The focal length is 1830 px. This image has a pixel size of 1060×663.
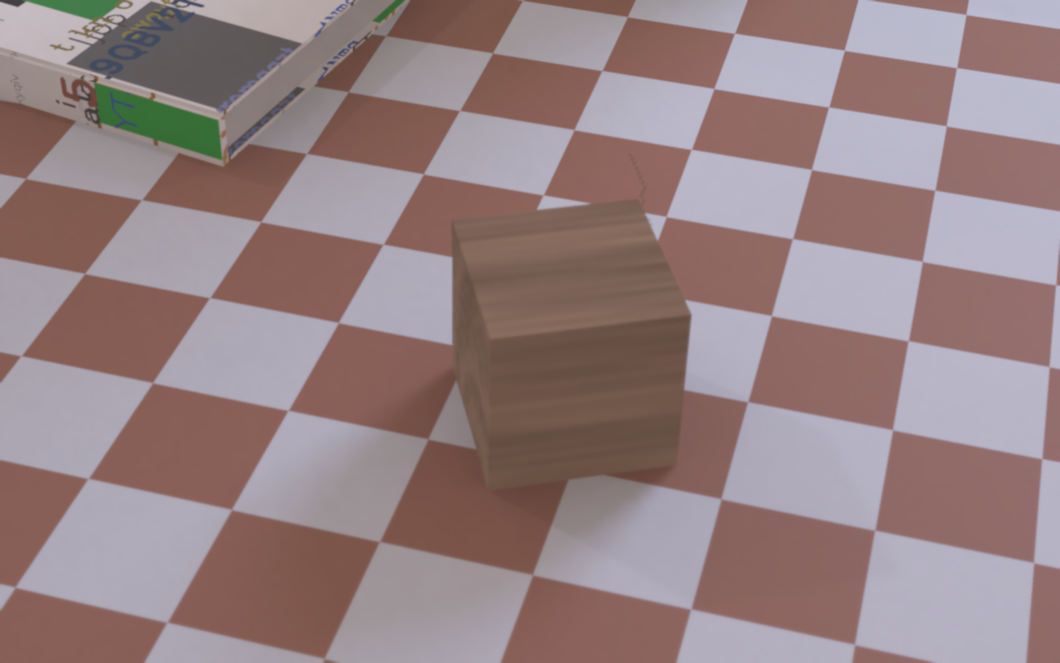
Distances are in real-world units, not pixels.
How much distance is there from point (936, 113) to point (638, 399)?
130 millimetres

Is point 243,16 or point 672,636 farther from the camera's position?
point 243,16

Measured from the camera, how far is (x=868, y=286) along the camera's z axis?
0.335m

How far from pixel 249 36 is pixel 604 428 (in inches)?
5.36

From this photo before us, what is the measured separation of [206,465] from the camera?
294 millimetres

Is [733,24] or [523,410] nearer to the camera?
[523,410]

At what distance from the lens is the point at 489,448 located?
0.935ft

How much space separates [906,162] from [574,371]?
0.119 metres

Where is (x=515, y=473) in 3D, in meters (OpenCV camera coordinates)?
(-0.002, 0.023, 0.290)

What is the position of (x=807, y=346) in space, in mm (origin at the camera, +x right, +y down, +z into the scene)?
(49, 3, 321)

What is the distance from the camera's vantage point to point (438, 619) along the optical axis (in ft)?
0.884

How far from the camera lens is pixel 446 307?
327 mm

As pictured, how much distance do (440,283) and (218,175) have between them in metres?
0.056

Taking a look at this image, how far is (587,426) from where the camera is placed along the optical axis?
28.7 cm

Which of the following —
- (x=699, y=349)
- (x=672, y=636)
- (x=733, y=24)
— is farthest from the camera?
(x=733, y=24)

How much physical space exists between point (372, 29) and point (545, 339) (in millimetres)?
149

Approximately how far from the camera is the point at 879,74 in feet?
1.292

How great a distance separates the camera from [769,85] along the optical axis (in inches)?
15.31

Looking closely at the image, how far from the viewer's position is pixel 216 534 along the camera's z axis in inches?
11.10

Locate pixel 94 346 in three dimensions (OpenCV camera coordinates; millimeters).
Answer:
(-75, 3, 316)

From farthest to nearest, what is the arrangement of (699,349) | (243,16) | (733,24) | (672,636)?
(733,24) > (243,16) > (699,349) > (672,636)
